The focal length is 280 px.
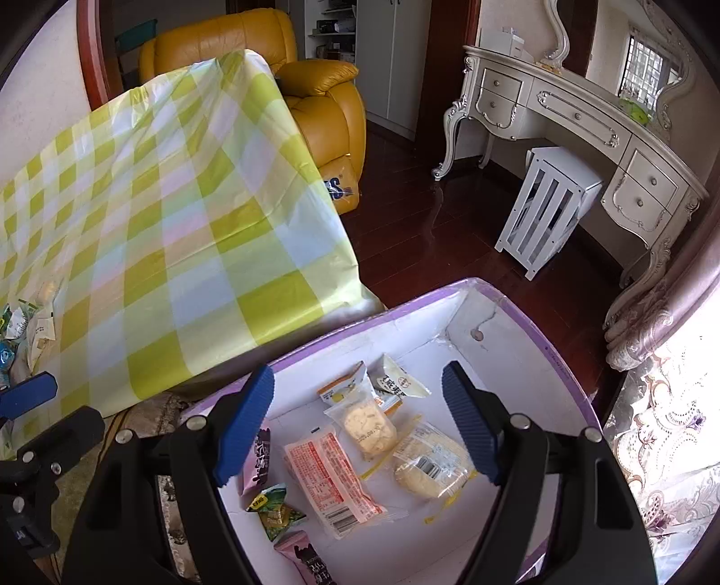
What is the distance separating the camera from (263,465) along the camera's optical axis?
221mm

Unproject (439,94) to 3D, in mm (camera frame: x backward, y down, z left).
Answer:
(-1139, -1067, -427)

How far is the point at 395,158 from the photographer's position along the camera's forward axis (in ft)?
5.082

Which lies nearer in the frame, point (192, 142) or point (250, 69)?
point (250, 69)

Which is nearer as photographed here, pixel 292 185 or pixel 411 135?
pixel 292 185

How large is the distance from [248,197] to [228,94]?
0.167 meters

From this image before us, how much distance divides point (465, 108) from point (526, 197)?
55.6cm

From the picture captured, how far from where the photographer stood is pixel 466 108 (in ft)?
3.300

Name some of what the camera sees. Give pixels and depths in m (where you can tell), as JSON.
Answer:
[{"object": "green pouch", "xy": [276, 509], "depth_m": 0.190}, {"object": "yellow armchair", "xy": [324, 104], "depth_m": 0.844}, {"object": "bread bag", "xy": [428, 464], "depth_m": 0.215}, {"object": "white dressing table", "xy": [585, 122]}, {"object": "orange-red pack", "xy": [333, 477], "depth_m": 0.201}, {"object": "bagged cookie", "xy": [367, 423], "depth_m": 0.243}]

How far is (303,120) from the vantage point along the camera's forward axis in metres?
0.818

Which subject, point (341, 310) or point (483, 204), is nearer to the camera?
point (341, 310)

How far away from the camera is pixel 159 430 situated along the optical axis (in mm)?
159

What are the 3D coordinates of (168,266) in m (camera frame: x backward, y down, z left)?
(-0.220, -0.029, 0.183)

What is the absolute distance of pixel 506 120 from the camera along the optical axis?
87.3 centimetres

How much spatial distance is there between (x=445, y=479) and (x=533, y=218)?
98.4 centimetres

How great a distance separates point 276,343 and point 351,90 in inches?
42.30

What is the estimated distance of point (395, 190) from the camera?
4.352ft

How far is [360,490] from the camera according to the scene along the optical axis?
0.195 metres
